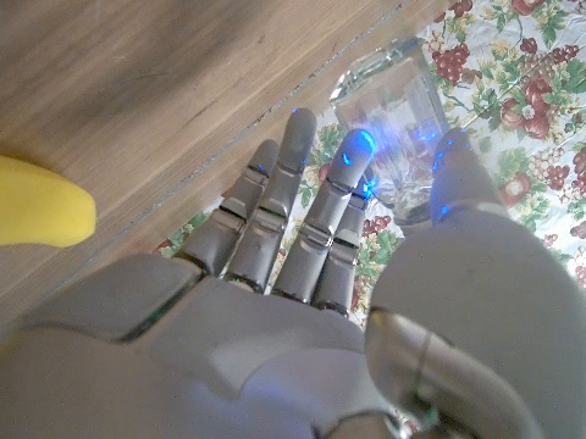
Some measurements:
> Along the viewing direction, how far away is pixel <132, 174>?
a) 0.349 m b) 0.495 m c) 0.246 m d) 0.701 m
c) 0.246 m
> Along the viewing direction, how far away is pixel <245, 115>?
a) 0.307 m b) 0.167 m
a) 0.307 m
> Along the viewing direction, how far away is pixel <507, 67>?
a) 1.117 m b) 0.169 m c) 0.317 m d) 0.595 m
d) 0.595 m
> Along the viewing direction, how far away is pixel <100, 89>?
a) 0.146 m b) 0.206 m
a) 0.146 m
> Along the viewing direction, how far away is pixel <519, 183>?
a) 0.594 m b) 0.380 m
a) 0.594 m
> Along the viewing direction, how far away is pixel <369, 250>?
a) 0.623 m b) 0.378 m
a) 0.623 m
